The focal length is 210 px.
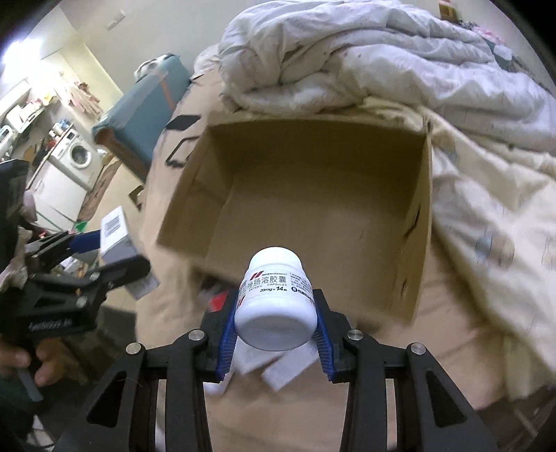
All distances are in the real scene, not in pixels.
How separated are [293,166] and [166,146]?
0.454 metres

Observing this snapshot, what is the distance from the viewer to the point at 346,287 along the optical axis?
23.8cm

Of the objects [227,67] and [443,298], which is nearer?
[443,298]

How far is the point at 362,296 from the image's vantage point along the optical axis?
0.748 ft

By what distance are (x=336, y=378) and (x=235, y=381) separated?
0.230 m

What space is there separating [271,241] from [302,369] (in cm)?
17.1

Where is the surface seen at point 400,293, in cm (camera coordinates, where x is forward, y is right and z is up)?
(18.4, 12.5, -6.0)

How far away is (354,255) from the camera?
9.81 inches

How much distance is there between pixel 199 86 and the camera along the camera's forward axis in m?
0.754

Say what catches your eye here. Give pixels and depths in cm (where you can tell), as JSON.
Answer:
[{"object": "white pill bottle", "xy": [276, 306], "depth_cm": 8.4}, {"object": "cardboard box", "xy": [313, 195], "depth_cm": 29.8}, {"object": "white box", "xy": [116, 236]}, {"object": "blue case", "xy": [146, 104], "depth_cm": 45.5}]

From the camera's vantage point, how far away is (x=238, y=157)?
0.325 metres

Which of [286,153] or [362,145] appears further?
[286,153]

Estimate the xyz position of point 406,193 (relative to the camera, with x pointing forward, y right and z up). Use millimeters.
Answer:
(250, 177, 55)

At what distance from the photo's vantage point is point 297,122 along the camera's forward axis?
0.721ft

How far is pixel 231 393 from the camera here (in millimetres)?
221

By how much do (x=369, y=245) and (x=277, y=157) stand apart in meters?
0.180

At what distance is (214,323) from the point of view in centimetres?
8.5

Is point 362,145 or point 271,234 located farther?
point 271,234
